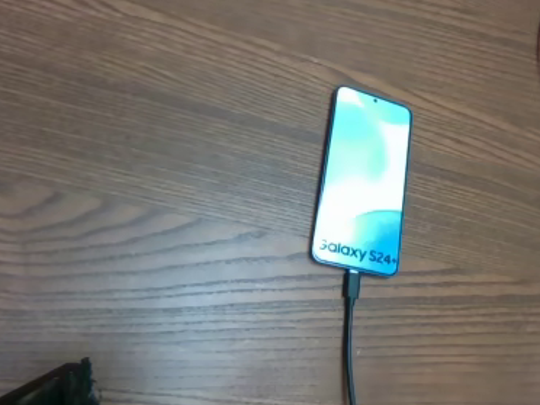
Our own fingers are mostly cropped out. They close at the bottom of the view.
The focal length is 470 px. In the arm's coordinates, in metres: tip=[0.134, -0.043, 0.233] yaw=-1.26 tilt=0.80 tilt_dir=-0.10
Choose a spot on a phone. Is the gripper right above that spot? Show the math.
Phone: at (360, 199)
Spot straight below the gripper: (178, 360)
Error right in the image ≈ 0.133 m
Error up in the image ≈ 0.129 m
Image right, in the arm's axes = (cos(yaw), sin(yaw)) = (cos(-1.26), sin(-1.26)) = (0.306, -0.952)
Image up, in the arm's axes = (-sin(yaw), cos(yaw)) = (0.952, 0.306)
Move = error right · image right + error up · image up = 0.133 · (0.306, -0.952) + 0.129 · (0.952, 0.306) = (0.164, -0.087) m
New position = tip + move = (0.134, -0.043) + (0.164, -0.087) = (0.298, -0.130) m
Distance to move = √(0.164² + (-0.087)²) = 0.186 m
Lined up (within 0.02 m)? 0.186 ≥ 0.02, so no
